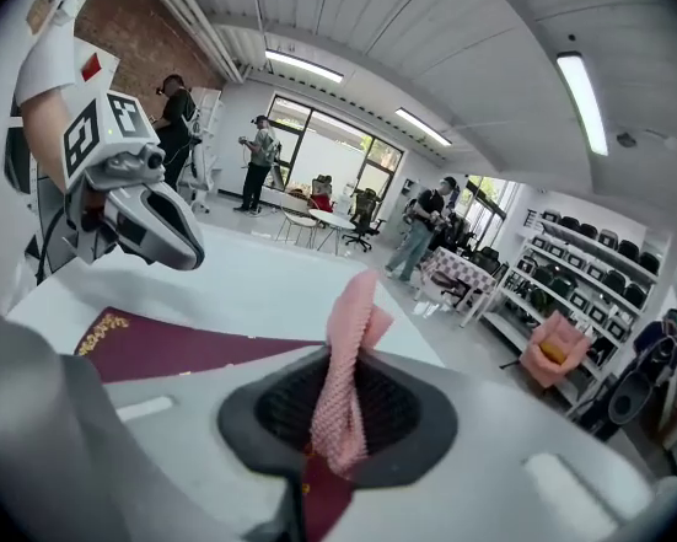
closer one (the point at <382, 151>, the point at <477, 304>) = The point at <477, 304>
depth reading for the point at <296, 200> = 425 cm
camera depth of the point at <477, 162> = 323 cm
